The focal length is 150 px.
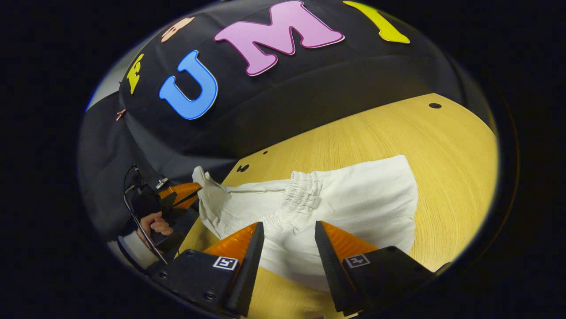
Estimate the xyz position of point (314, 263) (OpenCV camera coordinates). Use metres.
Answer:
(0.042, 0.157, 0.146)

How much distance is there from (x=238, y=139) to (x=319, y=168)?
44.2 cm

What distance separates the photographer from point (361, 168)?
245mm

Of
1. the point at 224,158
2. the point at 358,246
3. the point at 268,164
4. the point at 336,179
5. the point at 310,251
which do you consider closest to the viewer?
the point at 358,246

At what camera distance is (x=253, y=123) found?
574mm

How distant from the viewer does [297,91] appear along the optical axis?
449 millimetres

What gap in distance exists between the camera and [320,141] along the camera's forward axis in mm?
474

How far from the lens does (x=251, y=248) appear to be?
9.0cm

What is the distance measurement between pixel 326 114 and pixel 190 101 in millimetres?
593

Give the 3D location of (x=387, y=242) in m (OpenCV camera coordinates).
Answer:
(0.132, 0.114, 0.117)

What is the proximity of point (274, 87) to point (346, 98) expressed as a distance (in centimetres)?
26.9

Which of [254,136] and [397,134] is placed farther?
[254,136]

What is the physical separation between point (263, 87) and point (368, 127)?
39.5 cm

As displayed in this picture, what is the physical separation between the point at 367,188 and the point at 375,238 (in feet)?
0.32

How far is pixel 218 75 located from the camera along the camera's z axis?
0.40 m

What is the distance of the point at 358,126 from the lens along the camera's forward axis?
1.381 feet

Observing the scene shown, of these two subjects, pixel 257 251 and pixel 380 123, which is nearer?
pixel 257 251

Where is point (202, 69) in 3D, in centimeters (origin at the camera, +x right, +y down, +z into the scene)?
(-32.1, -41.7, 36.7)

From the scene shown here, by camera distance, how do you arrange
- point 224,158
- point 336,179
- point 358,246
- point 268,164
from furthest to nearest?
point 224,158, point 268,164, point 336,179, point 358,246

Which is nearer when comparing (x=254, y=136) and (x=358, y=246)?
(x=358, y=246)

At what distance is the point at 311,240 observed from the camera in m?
0.18

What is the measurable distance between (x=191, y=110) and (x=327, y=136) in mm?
599

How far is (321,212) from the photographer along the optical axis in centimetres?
22.1
